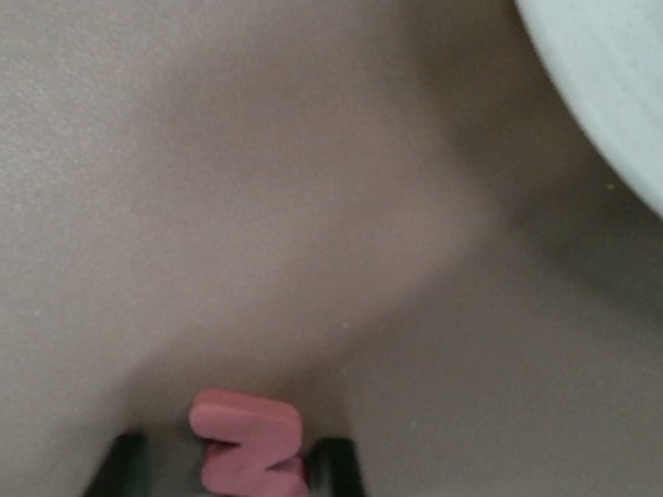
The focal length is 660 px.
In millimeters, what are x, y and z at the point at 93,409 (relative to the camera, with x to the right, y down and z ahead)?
(-55, 37, 150)

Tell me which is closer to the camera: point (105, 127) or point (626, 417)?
point (105, 127)

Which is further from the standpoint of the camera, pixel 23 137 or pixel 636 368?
pixel 636 368

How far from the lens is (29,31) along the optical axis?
13.0 cm

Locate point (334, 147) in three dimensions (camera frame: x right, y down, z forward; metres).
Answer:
(0.000, -0.021, 0.139)

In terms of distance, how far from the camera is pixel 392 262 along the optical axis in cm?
14.6

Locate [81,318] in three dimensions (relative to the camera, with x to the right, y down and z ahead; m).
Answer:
(-0.056, 0.016, 0.144)

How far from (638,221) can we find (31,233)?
0.430 ft

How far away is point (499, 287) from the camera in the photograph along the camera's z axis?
0.486 feet

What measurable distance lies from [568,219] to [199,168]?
80mm

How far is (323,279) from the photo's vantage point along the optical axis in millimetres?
146

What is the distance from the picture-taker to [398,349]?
15.1cm

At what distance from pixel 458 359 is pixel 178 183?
2.89 inches

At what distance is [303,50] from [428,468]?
9.9 centimetres

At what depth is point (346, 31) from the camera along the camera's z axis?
13.4 cm

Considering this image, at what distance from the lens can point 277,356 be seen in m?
0.149

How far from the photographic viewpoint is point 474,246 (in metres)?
0.146

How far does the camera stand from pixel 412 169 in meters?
0.141

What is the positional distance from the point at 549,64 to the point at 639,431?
0.309 ft

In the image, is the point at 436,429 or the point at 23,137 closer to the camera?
the point at 23,137
